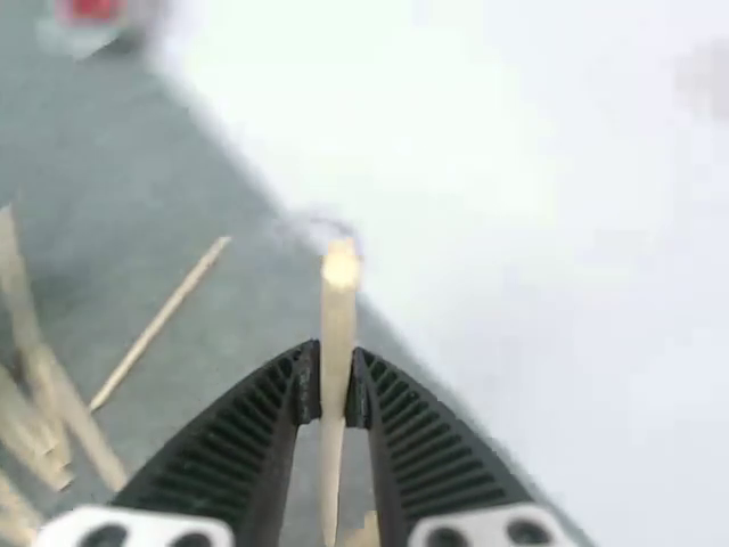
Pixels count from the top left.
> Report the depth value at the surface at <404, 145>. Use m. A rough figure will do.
0.47 m.
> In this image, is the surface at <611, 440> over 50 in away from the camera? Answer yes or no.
No.
